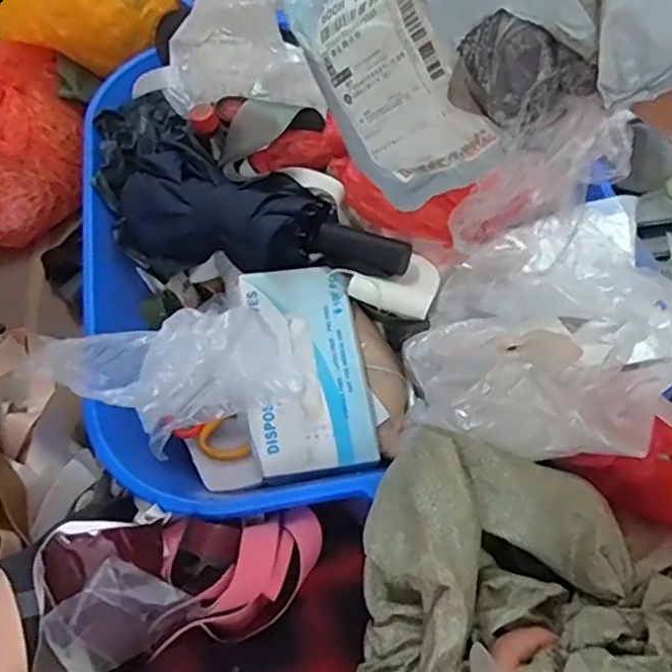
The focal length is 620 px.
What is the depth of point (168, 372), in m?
0.488
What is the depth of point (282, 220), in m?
0.600
